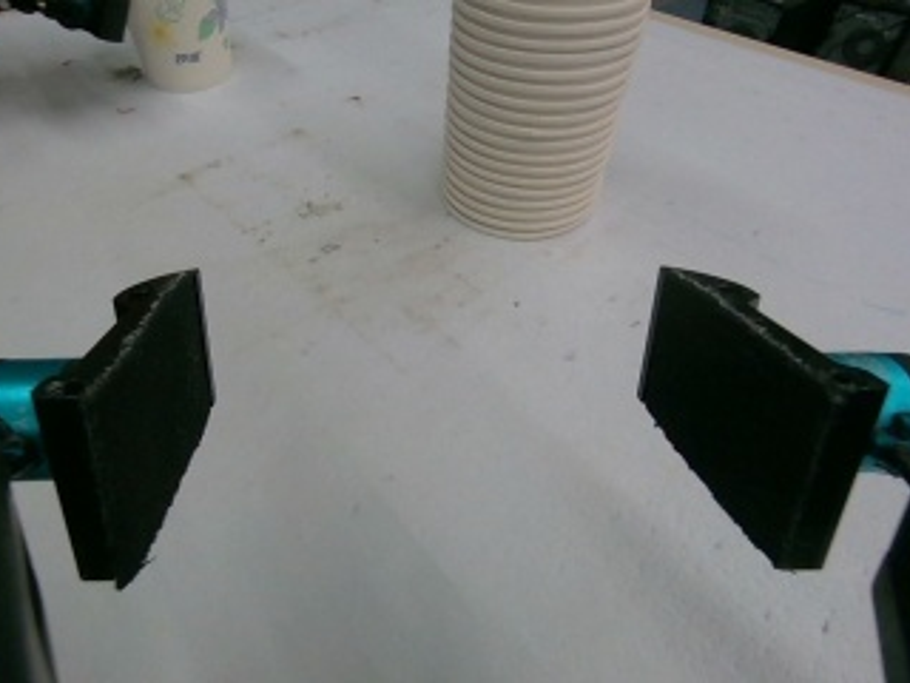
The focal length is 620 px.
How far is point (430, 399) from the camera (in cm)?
20.8
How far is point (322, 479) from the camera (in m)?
0.188
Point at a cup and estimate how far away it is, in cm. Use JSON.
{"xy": [172, 44], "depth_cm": 35.9}
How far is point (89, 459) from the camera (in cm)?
7.0
